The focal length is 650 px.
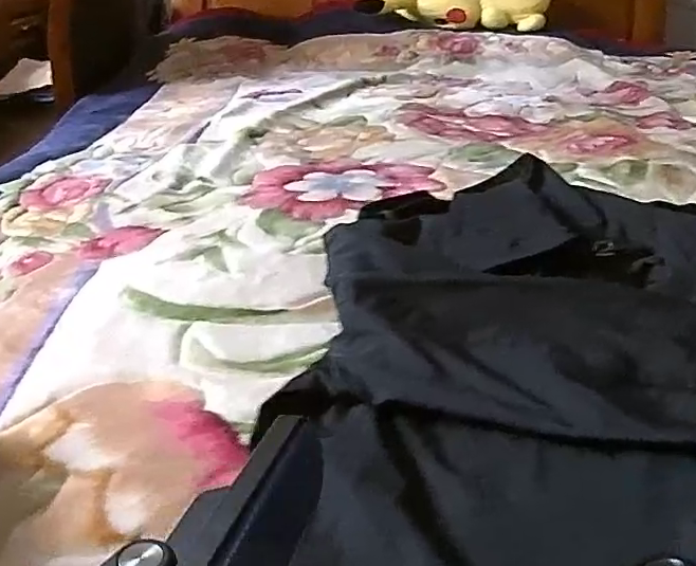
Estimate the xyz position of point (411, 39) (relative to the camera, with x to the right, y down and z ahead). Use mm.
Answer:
(127, -549, 1415)

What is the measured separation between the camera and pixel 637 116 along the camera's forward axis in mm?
945

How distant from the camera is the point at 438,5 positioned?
4.757 feet

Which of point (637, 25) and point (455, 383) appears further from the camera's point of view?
point (637, 25)

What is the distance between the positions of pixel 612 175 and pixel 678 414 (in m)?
0.428

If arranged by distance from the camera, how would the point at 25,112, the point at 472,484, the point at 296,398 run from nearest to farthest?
the point at 472,484
the point at 296,398
the point at 25,112

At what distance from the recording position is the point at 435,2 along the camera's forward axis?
1.449 m

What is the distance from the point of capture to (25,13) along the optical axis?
152.5 cm

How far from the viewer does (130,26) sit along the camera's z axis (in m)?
1.351

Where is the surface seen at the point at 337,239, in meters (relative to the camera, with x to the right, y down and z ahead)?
(-0.007, -0.030, 0.464)

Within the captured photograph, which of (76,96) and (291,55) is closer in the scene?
(76,96)

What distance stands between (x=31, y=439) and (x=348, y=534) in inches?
7.38

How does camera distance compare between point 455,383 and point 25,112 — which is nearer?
point 455,383

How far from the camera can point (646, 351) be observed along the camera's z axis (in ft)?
1.135

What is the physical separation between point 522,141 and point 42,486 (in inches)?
27.86

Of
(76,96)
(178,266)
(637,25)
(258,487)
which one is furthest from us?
(637,25)

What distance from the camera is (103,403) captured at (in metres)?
0.347

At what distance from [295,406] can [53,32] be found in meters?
1.005

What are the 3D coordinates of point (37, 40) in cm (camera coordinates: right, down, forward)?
(-88.6, -62.5, 156.8)

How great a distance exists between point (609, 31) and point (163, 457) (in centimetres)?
175.2

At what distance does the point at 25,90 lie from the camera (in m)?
1.298

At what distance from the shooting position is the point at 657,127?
35.05 inches

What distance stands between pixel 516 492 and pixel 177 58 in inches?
51.33
